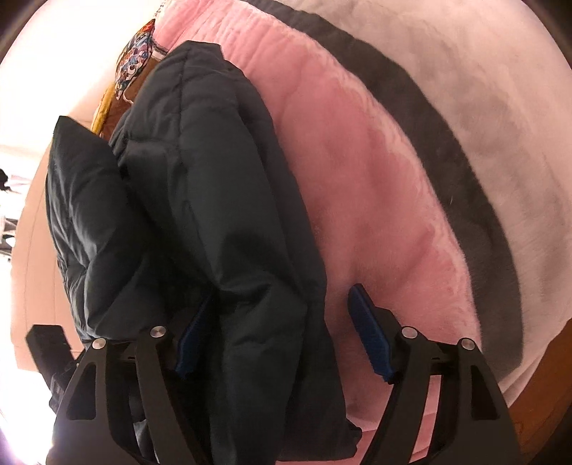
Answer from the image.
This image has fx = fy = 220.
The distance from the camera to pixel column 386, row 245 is 8.8 cm.
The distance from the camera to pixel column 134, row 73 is 68.5 cm.
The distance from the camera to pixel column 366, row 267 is 9.4 cm.
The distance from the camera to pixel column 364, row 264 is 9.4 cm.
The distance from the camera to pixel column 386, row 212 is 8.8 cm.
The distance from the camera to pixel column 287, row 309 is 8.6 cm.
